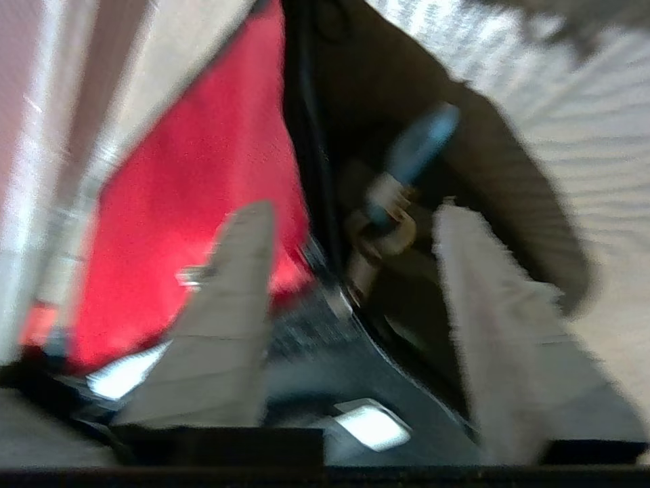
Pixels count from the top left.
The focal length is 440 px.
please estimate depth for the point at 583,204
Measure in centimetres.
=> 27.7 centimetres
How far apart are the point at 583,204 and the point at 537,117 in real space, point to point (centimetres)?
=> 6.7 centimetres
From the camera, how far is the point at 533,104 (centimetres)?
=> 25.2 centimetres
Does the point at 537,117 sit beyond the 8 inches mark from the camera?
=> Yes
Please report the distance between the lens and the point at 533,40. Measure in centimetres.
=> 23.2 centimetres
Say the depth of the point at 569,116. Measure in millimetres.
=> 248 millimetres
